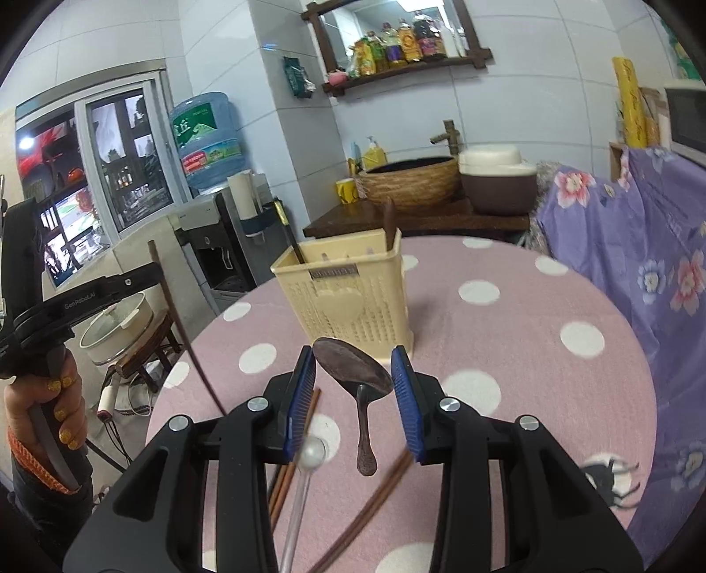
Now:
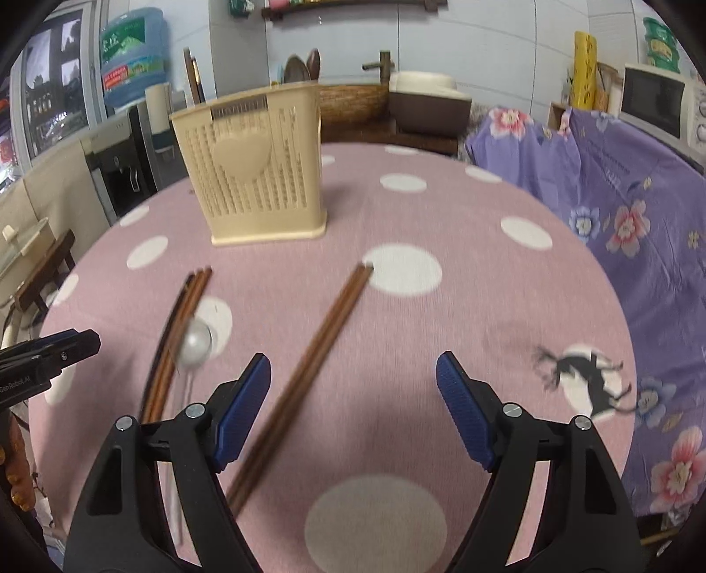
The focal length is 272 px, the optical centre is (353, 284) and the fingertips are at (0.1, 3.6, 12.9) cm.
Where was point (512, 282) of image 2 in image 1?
[557, 400]
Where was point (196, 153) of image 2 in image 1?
[299, 300]
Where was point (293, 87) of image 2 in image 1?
[379, 259]
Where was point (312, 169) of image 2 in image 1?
[399, 315]
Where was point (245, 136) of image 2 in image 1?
[342, 294]
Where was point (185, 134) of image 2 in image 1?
[288, 285]
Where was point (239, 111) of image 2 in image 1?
[334, 275]
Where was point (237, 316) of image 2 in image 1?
[344, 432]
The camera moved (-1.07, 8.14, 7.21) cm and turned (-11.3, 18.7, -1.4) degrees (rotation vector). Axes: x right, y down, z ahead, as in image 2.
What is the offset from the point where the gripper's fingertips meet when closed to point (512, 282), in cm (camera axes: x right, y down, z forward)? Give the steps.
In image 1: (557, 400)
Lens distortion: too large to triangulate
Estimated depth: about 21.8 cm
Right of the camera: about 14.5 cm
Down from the camera: about -0.2 cm
Offset = (right, down, depth) - fingertips = (14.5, -0.2, 21.8) - (0.1, 3.6, 12.9) = (14.4, -3.8, 8.9) cm
Is that point where the fingertips would close? no
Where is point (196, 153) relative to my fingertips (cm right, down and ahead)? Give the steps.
In image 1: (299, 300)
Lens distortion: too large to triangulate
Estimated depth: about 20.2 cm
Right of the camera: about -14.8 cm
Down from the camera: about -12.3 cm
Offset = (right, down, depth) - fingertips = (-14.8, -12.3, 20.2) - (0.1, 3.6, 12.9) = (-14.9, -15.9, 7.3) cm
Is that point where the fingertips would close? no
